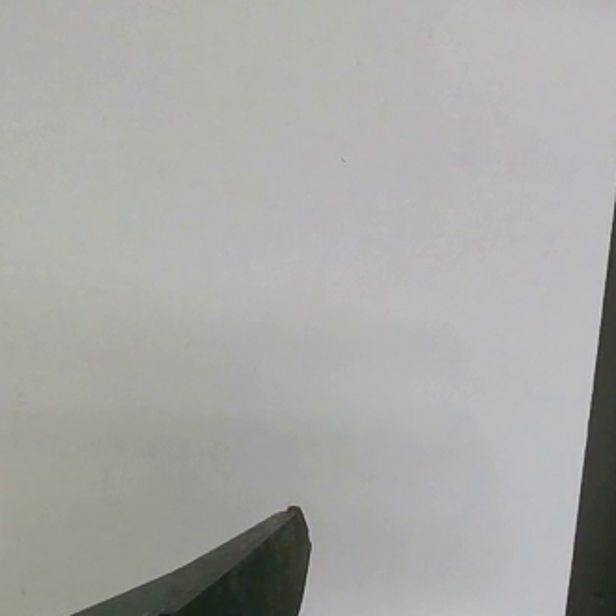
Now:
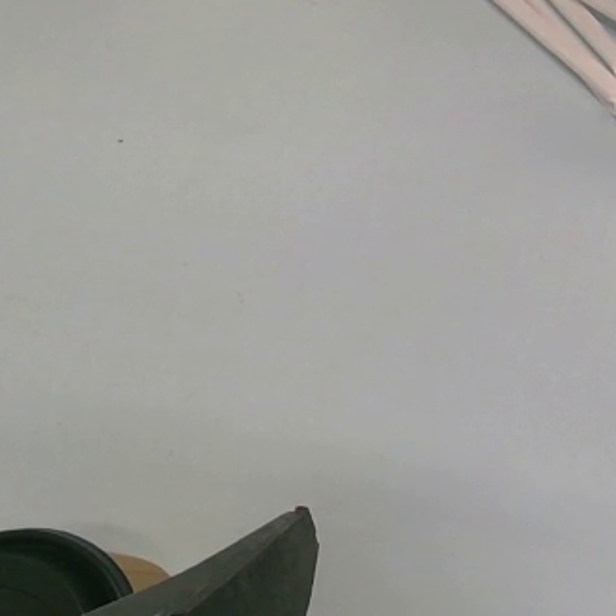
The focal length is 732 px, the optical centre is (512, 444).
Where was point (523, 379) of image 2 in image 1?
[347, 209]
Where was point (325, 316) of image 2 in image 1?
[97, 132]
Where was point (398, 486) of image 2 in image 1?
[210, 336]
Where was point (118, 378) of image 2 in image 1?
out of view
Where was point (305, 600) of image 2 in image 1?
on the gripper
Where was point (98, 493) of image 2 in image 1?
out of view
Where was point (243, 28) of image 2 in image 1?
out of view
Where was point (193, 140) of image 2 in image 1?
out of view
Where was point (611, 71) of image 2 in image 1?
out of view
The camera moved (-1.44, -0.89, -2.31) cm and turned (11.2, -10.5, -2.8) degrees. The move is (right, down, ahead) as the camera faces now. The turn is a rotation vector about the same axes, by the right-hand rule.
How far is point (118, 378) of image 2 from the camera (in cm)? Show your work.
In image 1: out of view, so can't triangulate
Estimated depth ≈ 37.8 cm
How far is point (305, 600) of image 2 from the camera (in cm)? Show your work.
In image 1: it moves with the camera, so can't triangulate
Estimated depth ≈ 14.4 cm
